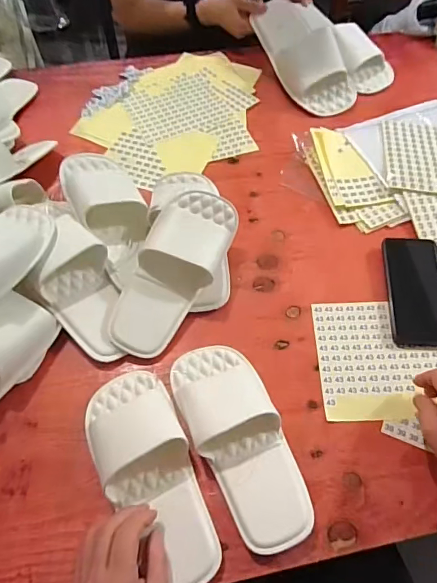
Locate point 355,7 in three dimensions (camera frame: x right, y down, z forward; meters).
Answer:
(0.339, -0.698, 1.070)

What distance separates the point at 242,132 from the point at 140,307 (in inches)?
15.35

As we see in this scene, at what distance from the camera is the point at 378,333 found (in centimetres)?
54.6

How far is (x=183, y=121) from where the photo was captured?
0.78 meters

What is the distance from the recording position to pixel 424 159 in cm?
68.5

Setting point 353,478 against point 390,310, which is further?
point 390,310

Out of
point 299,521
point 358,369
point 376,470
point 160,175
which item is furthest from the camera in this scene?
point 160,175

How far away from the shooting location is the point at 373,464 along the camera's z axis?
0.46 m

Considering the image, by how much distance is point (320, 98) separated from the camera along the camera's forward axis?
784 millimetres

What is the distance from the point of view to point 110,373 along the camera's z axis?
52.1 centimetres

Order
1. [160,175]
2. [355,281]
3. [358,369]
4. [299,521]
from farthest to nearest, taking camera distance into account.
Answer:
[160,175] > [355,281] > [358,369] > [299,521]

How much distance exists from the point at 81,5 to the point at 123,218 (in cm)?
202.4

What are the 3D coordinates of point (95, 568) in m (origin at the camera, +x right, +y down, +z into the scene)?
(-0.105, 0.238, 0.374)

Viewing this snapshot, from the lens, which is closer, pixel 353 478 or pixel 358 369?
pixel 353 478

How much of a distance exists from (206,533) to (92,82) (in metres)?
0.80

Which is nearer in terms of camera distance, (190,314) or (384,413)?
(384,413)

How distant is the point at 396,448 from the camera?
1.538 ft

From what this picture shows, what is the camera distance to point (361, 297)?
0.58 metres

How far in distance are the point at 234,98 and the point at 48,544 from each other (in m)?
0.74

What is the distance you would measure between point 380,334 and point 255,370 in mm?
171

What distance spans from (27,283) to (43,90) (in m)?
0.49

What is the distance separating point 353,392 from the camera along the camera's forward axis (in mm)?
505

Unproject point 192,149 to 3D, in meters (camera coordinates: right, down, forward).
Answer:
(-0.042, -0.236, 0.738)
